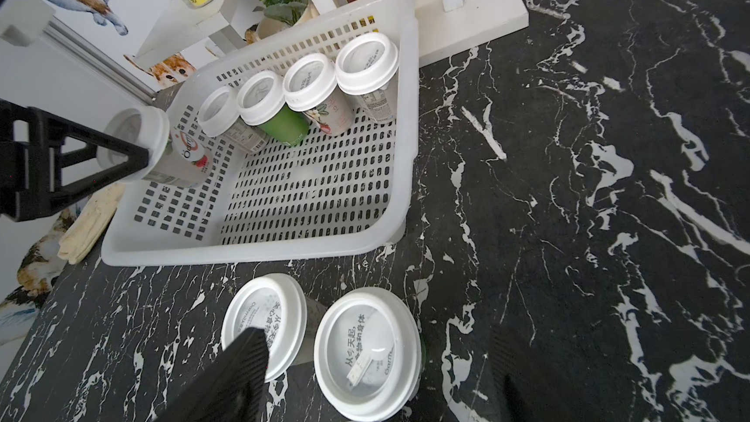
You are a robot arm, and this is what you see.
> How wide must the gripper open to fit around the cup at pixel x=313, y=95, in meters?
Approximately 0.059 meters.
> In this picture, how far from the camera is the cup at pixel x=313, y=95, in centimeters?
Approximately 32.3 centimeters.
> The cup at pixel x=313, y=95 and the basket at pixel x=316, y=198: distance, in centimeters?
Approximately 11.4 centimeters.
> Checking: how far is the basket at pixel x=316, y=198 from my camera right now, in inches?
Approximately 14.0 inches.
